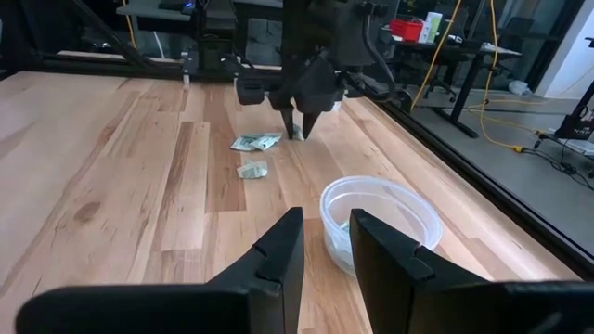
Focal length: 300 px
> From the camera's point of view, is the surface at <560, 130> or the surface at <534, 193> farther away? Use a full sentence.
Of the surface at <534, 193> and the surface at <560, 130>, the one with the larger depth is the surface at <560, 130>.
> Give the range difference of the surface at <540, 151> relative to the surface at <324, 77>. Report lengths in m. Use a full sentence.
Measured from the camera, the surface at <540, 151> sits behind the surface at <324, 77> by 2.53 m.
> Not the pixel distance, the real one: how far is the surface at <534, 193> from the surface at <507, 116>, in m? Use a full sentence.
The real-world distance between the surface at <534, 193> and the surface at <507, 116> is approximately 1.89 m.
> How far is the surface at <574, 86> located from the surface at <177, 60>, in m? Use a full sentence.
A straight line from the surface at <574, 86> to the surface at <177, 60> would be 4.95 m long.
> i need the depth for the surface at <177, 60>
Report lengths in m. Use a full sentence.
The camera sees the surface at <177, 60> at a depth of 0.74 m.
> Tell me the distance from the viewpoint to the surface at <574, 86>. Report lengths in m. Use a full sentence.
In camera coordinates, the surface at <574, 86> has a depth of 3.80 m.
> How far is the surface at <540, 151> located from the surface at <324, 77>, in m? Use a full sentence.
The Euclidean distance from the surface at <540, 151> to the surface at <324, 77> measures 3.42 m.
